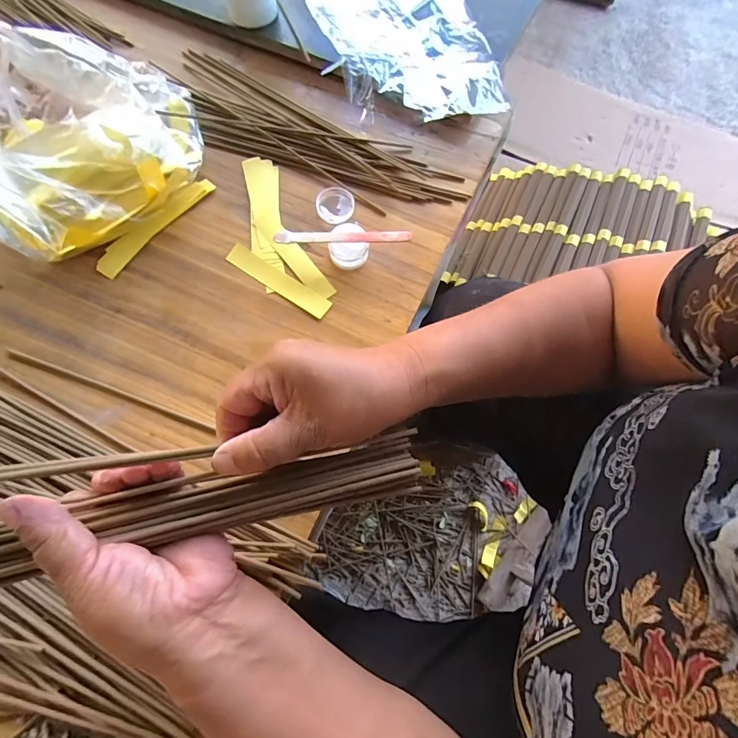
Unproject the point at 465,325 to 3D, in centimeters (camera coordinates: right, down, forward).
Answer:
(5.9, -2.7, 24.7)

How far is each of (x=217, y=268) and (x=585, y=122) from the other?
1015 mm

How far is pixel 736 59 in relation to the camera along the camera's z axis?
1.051 metres

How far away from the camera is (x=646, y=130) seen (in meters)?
0.967

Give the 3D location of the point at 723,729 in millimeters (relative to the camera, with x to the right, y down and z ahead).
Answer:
(113, 114, 127)

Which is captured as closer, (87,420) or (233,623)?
(233,623)

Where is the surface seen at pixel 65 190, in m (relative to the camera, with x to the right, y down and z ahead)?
(-0.256, -0.151, 0.338)

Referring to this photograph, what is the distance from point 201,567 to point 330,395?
11.1 centimetres

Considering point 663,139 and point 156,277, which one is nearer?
point 156,277

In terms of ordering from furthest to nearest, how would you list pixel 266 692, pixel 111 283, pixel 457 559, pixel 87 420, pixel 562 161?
1. pixel 562 161
2. pixel 457 559
3. pixel 111 283
4. pixel 87 420
5. pixel 266 692

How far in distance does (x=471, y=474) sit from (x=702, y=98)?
113.0 centimetres

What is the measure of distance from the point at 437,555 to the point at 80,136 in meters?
0.717

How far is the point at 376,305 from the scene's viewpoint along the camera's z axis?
0.370 m

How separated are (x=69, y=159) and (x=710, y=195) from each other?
3.977 ft

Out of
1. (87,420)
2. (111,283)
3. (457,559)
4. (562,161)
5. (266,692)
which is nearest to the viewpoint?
(266,692)

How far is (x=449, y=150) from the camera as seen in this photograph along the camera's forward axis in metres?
0.427

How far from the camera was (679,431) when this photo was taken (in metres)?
0.192

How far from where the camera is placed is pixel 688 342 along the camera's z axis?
0.224 meters

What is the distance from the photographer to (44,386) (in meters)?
0.337

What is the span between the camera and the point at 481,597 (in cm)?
65.4

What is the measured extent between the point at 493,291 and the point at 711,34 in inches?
54.39

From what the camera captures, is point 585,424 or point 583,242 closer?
point 585,424

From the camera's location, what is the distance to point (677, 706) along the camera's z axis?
14.2 cm
